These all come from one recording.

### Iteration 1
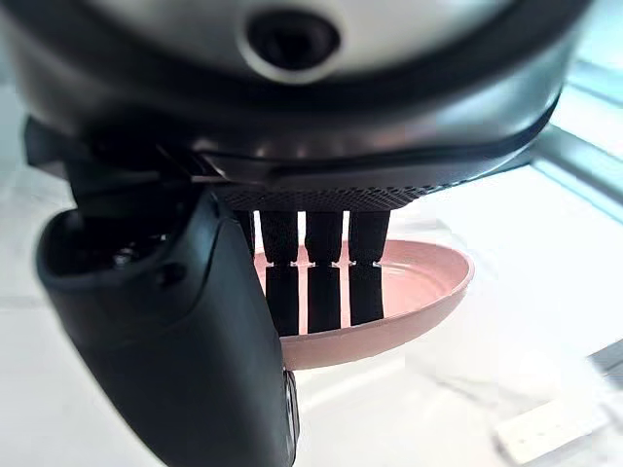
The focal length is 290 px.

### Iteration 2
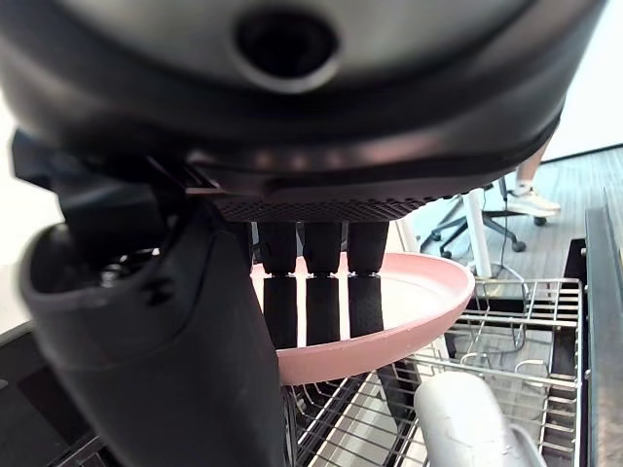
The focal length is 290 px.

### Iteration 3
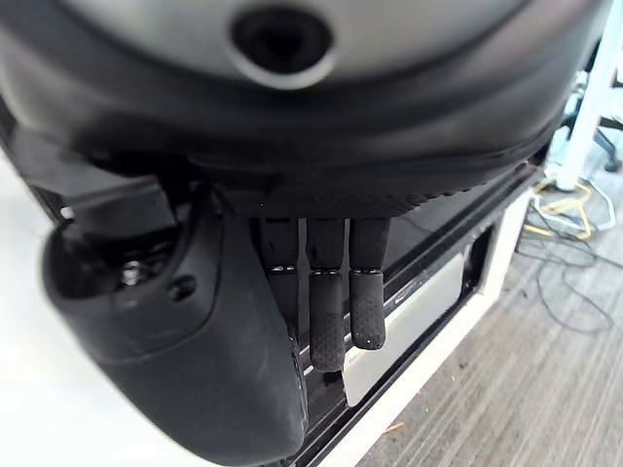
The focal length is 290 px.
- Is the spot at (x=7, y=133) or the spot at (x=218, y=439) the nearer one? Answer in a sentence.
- In the comparison between the spot at (x=7, y=133) and the spot at (x=218, y=439), the closer to the camera is the spot at (x=218, y=439).
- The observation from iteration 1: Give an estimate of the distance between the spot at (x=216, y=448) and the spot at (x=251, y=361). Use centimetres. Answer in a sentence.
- The distance of the spot at (x=216, y=448) from the spot at (x=251, y=361) is about 1.9 cm.
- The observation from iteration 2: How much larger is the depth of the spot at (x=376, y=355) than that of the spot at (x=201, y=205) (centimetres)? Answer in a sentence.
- The depth of the spot at (x=376, y=355) exceeds that of the spot at (x=201, y=205) by 4.0 cm.
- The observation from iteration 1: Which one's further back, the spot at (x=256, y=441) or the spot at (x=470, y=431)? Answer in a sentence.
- Of the spot at (x=256, y=441) and the spot at (x=470, y=431), the one with the larger depth is the spot at (x=470, y=431).
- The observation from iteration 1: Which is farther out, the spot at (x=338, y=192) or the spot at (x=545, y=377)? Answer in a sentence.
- Of the spot at (x=338, y=192) and the spot at (x=545, y=377), the more distant from the viewpoint is the spot at (x=545, y=377).
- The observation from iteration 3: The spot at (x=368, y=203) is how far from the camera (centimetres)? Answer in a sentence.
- Looking through the camera, the spot at (x=368, y=203) is about 9.1 cm away.
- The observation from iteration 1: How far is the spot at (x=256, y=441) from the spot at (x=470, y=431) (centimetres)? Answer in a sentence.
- The segment joining the spot at (x=256, y=441) and the spot at (x=470, y=431) has a length of 53.5 cm.
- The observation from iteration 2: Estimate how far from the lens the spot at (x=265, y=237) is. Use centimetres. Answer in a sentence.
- The estimated depth of the spot at (x=265, y=237) from the camera is 12.7 cm.
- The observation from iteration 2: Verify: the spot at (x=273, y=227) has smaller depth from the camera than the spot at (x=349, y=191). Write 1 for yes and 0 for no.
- 0
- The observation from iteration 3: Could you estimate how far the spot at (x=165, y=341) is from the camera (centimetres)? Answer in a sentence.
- The spot at (x=165, y=341) sits 4.9 cm from the camera.
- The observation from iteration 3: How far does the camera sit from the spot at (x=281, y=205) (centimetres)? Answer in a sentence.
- From where the picture was taken, the spot at (x=281, y=205) is about 7.5 cm away.
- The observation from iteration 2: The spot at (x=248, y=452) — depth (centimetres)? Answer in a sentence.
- The camera sees the spot at (x=248, y=452) at a depth of 6.6 cm.
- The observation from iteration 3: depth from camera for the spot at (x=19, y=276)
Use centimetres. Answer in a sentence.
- In camera coordinates, the spot at (x=19, y=276) has a depth of 11.8 cm.
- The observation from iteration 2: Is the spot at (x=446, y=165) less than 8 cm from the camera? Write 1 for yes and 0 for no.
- 1
